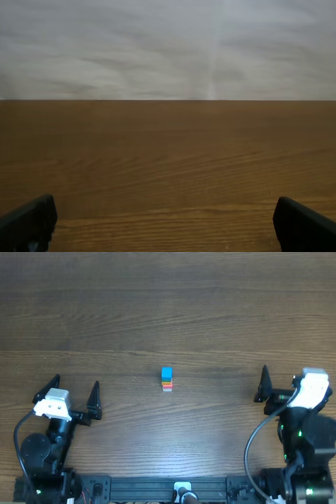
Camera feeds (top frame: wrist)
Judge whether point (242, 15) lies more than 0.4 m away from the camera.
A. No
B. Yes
B
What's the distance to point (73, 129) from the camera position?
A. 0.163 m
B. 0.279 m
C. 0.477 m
C
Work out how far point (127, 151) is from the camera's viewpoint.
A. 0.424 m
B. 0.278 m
A
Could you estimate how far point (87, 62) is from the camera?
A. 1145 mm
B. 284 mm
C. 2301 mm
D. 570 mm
D
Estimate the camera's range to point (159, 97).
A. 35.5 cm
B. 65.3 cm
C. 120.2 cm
B
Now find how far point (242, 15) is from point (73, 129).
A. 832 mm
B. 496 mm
B
